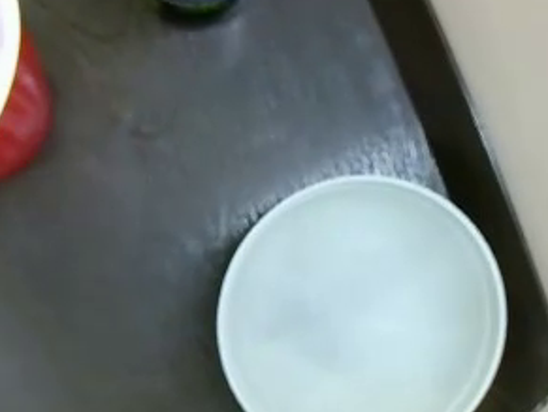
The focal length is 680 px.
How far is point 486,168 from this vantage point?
0.998 ft

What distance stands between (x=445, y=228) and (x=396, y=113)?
69mm

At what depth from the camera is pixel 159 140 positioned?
311 mm

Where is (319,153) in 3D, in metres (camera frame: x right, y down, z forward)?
(0.021, -0.025, 0.319)

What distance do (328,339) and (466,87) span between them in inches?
5.19

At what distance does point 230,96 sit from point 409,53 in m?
0.087

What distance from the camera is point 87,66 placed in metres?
0.308

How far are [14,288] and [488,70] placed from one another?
0.252 m

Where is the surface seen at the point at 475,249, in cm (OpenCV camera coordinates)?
(8.4, 1.7, 27.7)

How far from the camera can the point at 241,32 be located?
316 mm

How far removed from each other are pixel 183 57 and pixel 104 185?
0.069 meters

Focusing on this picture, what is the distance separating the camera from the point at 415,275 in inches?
11.61

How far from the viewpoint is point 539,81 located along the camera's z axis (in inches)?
13.02

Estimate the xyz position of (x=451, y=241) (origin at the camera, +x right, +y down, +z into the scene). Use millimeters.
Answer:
(76, 15, 286)

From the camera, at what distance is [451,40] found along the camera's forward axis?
1.067 ft

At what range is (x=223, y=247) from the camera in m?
0.313

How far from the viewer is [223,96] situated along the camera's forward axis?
314 millimetres

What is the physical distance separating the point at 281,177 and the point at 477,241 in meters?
0.095
